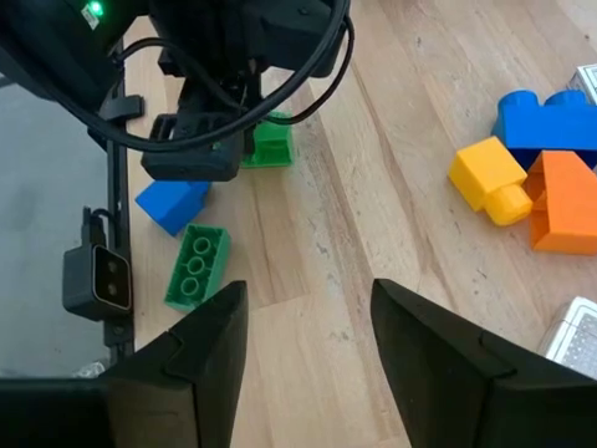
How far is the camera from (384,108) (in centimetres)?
35.5

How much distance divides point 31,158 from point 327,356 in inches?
66.14

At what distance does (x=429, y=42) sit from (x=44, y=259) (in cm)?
138.7

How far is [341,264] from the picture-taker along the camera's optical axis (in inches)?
11.84

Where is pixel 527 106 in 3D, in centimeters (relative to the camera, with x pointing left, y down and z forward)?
(-16.6, -8.5, 30.2)

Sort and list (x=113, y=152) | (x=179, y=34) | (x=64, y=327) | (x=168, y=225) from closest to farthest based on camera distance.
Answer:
1. (x=179, y=34)
2. (x=168, y=225)
3. (x=113, y=152)
4. (x=64, y=327)

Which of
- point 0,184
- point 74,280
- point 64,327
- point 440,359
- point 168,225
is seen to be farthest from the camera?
point 0,184

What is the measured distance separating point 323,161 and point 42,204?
143.9cm

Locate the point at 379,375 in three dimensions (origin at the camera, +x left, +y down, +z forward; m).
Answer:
(-0.053, 0.099, 0.265)

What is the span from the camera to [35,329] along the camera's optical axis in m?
1.201

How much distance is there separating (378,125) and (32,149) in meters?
1.653

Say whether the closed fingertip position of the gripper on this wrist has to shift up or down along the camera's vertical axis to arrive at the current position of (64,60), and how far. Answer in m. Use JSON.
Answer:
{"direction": "up", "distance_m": 0.076}

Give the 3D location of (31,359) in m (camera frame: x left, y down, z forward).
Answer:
(0.817, 0.414, 1.161)

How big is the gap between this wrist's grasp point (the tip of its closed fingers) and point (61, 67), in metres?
0.116

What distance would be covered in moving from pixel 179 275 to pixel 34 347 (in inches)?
47.11

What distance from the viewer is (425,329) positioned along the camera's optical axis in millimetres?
76

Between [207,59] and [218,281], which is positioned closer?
[207,59]

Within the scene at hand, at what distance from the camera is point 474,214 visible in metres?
0.304

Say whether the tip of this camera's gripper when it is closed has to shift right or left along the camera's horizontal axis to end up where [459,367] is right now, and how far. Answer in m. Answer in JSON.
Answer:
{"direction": "right", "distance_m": 0.023}

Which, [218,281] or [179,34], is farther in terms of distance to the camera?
[218,281]

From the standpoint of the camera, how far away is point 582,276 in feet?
0.906

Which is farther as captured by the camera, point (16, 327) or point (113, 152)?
point (16, 327)

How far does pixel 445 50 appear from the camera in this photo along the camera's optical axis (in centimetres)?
37.4

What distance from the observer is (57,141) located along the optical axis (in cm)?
153.3

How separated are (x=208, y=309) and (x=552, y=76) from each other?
1.232ft

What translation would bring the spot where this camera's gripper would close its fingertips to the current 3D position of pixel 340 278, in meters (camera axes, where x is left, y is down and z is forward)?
(-0.027, 0.020, 0.187)

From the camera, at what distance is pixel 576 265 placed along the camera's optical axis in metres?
0.280
